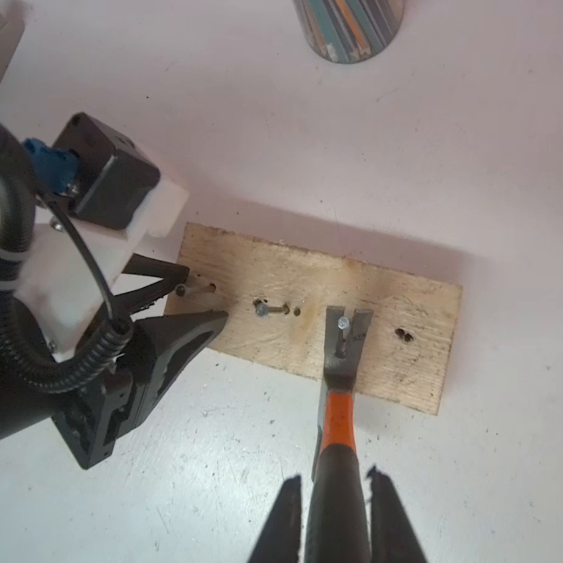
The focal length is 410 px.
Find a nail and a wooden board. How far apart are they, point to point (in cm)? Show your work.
Nail: pixel (264, 310), depth ≈ 28.3 cm
Wooden board: pixel (409, 356), depth ≈ 26.5 cm
Difference in the image plane ≈ 10.0 cm
Depth difference = 28.3 - 26.5 = 1.8 cm
Total distance = √(difference in the image plane² + depth difference²) = √(10.0² + 1.8²) = 10.2 cm
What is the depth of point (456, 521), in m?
0.284
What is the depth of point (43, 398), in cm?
19.4
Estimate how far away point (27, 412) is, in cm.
18.9
